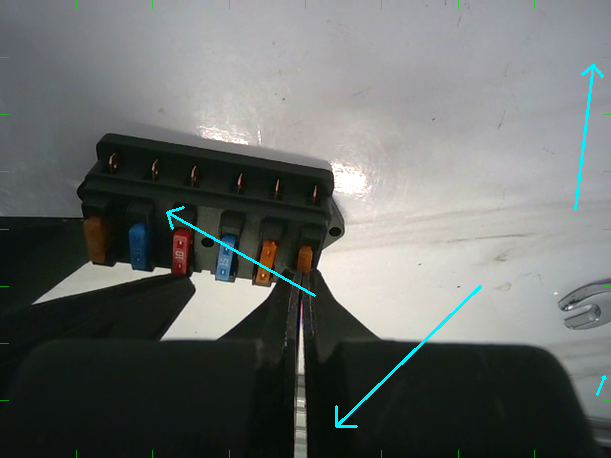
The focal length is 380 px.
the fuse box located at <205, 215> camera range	13.9 cm.
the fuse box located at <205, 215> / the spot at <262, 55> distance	6.0 cm.
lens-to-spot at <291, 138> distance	15.1 cm.
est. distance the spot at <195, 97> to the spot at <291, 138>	3.9 cm.
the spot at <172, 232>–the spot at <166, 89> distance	5.3 cm.
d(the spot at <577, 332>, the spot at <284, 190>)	21.2 cm.
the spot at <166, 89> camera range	13.8 cm.
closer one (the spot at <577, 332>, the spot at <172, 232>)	The spot at <172, 232>.
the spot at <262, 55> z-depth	13.1 cm.
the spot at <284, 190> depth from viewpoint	14.9 cm.
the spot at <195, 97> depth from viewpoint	14.0 cm.
